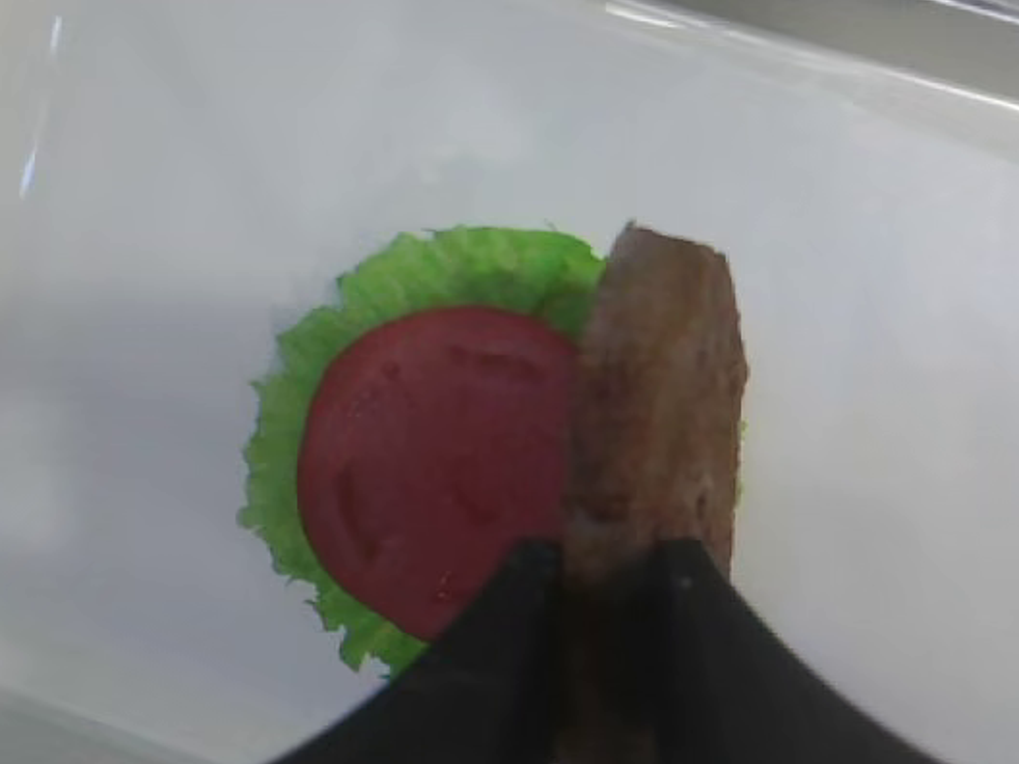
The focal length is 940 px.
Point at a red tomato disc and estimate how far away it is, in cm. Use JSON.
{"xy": [437, 427], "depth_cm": 22.7}
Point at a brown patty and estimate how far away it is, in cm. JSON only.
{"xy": [664, 369], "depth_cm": 11.9}
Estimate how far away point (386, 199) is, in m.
0.241
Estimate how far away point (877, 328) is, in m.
0.230
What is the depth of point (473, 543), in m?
0.229
